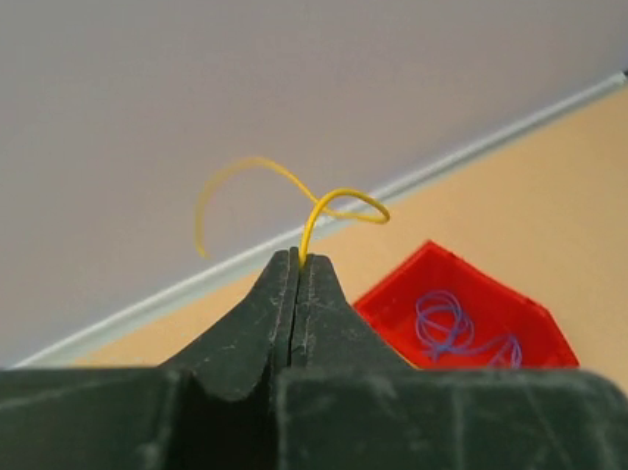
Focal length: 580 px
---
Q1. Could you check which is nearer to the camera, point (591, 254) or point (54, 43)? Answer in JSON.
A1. {"estimate": "point (54, 43)"}

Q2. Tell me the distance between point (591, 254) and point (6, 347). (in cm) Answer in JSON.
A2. {"estimate_cm": 68.0}

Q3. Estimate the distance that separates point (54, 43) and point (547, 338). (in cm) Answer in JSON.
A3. {"estimate_cm": 51.4}

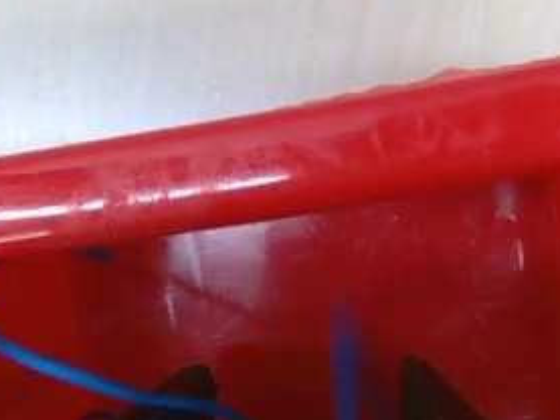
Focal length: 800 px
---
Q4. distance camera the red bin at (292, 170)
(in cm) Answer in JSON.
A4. {"estimate_cm": 8.3}

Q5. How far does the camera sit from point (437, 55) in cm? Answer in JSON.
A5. {"estimate_cm": 15.3}

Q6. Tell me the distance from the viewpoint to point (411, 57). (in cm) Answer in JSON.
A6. {"estimate_cm": 15.4}

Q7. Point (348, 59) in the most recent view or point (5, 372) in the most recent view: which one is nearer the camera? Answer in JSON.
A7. {"estimate": "point (5, 372) in the most recent view"}

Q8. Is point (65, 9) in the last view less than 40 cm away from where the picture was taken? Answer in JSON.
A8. {"estimate": true}

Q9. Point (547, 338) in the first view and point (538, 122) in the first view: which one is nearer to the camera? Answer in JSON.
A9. {"estimate": "point (547, 338) in the first view"}

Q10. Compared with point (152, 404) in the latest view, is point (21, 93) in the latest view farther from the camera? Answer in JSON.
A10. {"estimate": true}

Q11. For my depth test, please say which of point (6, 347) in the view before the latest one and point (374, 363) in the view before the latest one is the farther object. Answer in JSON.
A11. {"estimate": "point (6, 347) in the view before the latest one"}

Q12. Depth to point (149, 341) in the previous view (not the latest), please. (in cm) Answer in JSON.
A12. {"estimate_cm": 68.2}

